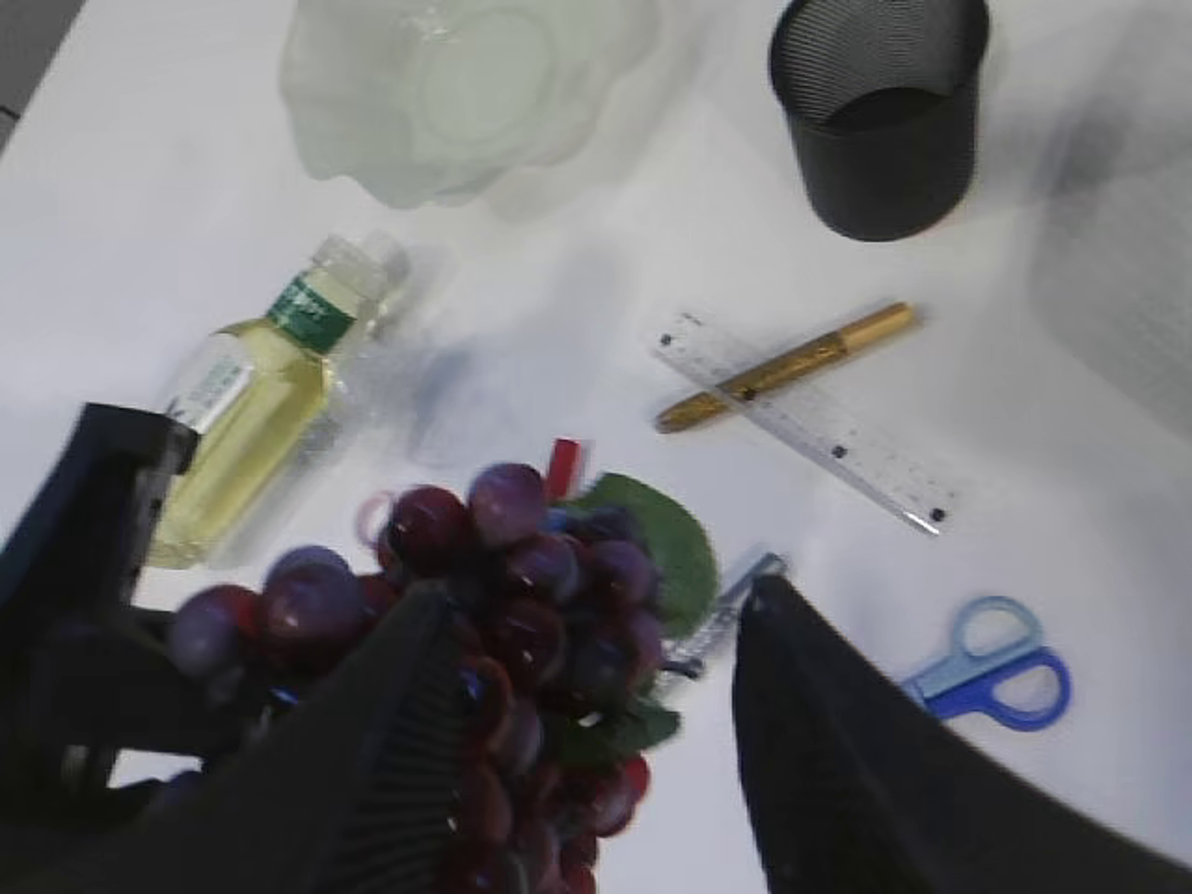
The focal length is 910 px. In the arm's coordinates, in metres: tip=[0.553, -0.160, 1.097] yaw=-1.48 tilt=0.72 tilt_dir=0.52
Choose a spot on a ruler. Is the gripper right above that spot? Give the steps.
Ruler: pixel (811, 434)
Where the gripper would land: (817, 605)
Offset right in the picture ≈ 0.001 m
Offset up in the picture ≈ 0.078 m
Picture right, in the arm's axes = (cos(yaw), sin(yaw)) = (cos(-1.48), sin(-1.48)) = (0.091, -0.996)
Picture up, in the arm's axes = (-sin(yaw), cos(yaw)) = (0.996, 0.091)
Move = offset right · picture right + offset up · picture up = 0.001 · (0.091, -0.996) + 0.078 · (0.996, 0.091) = (0.078, 0.006) m
Target = tip + move = (0.553, -0.160) + (0.078, 0.006) = (0.631, -0.154) m
Distance to move = √(0.078² + 0.006²) = 0.078 m
Lined up (within 0.02 m)? 0.078 ≥ 0.02, so no
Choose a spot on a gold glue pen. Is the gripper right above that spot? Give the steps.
Gold glue pen: pixel (783, 365)
Where the gripper would land: (817, 605)
Offset right in the picture ≈ -0.009 m
Offset up in the picture ≈ 0.110 m
Picture right, in the arm's axes = (cos(yaw), sin(yaw)) = (cos(-1.48), sin(-1.48)) = (0.091, -0.996)
Picture up, in the arm's axes = (-sin(yaw), cos(yaw)) = (0.996, 0.091)
Move = offset right · picture right + offset up · picture up = -0.009 · (0.091, -0.996) + 0.110 · (0.996, 0.091) = (0.109, 0.019) m
Target = tip + move = (0.553, -0.160) + (0.109, 0.019) = (0.662, -0.141) m
Distance to move = √(0.109² + 0.019²) = 0.111 m
Lined up (within 0.02 m)? 0.111 ≥ 0.02, so no
